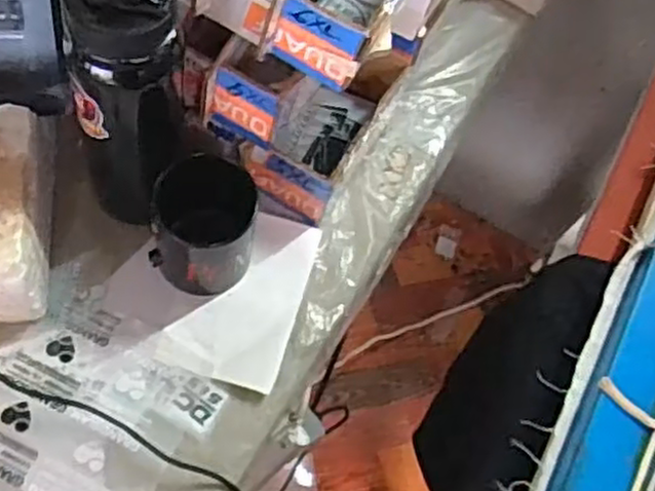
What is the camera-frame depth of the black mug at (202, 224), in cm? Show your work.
Edge pixels: (202, 153), (202, 295)
Real span across the line of sight ≈ 11.2 cm
Span in pixels = 295 - 153 = 142 px
Focal length ≈ 750 px
Depth = focal length · real span / span in pixels = 750 · 11.2 / 142 = 59.2 cm
